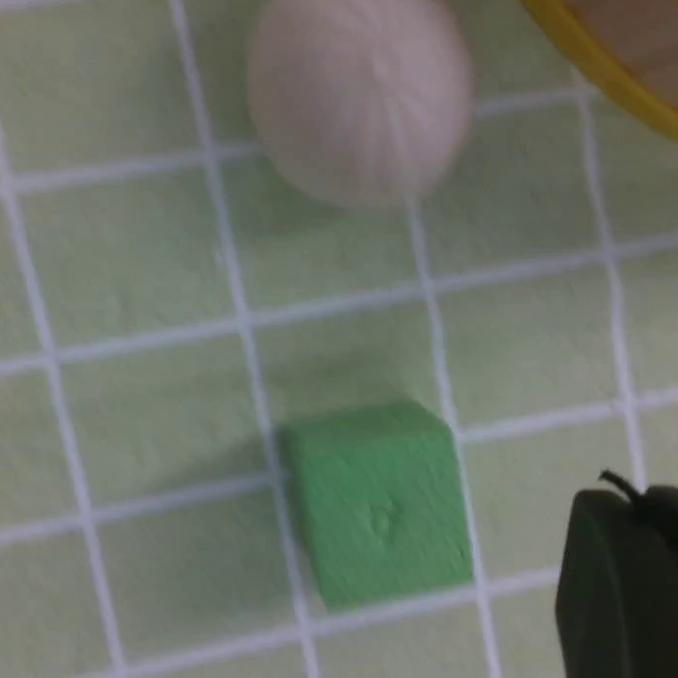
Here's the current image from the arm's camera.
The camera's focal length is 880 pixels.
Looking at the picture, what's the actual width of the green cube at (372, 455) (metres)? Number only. 0.036
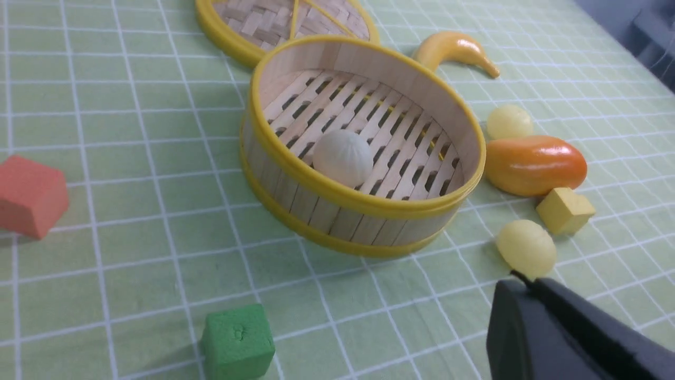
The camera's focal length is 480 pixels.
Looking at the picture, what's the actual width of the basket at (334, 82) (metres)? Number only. 0.196
